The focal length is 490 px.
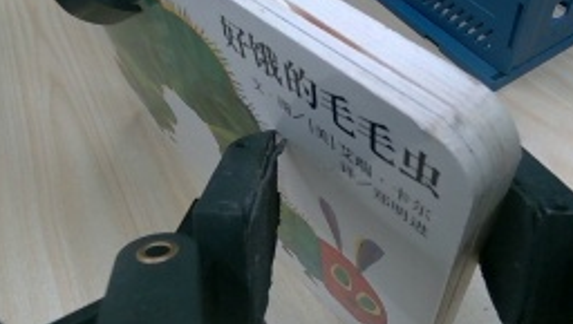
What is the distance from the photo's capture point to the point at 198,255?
0.07 m

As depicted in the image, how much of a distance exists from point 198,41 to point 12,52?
24.0 cm

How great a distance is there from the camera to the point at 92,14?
12.1 centimetres

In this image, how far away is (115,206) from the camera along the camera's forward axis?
21.9 centimetres

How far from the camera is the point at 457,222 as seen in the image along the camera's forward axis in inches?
2.65

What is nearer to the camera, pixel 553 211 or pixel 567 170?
pixel 553 211

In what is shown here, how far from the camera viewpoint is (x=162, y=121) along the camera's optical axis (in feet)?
0.73

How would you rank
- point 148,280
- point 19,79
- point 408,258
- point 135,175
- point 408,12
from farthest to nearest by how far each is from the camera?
point 19,79
point 408,12
point 135,175
point 408,258
point 148,280

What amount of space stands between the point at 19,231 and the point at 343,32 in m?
0.20

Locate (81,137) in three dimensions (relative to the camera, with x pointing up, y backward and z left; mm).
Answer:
(12, -246, 100)

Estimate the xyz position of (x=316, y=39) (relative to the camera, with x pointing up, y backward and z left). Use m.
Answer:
(0.018, -0.071, -0.005)

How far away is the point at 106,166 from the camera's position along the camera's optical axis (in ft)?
0.77

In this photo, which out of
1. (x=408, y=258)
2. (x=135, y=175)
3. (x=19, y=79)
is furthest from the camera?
(x=19, y=79)

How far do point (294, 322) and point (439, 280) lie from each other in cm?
10.5

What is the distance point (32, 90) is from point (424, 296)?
0.25 m

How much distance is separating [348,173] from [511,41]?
6.40 inches

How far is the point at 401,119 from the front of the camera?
6.3cm

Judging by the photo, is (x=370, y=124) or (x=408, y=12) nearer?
(x=370, y=124)

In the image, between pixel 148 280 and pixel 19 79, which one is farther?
pixel 19 79

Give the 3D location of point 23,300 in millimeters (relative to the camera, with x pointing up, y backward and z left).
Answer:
(-53, -200, 101)

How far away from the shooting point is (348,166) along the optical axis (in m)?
0.08

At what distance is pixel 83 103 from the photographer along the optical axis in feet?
0.85

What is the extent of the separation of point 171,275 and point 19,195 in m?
0.20
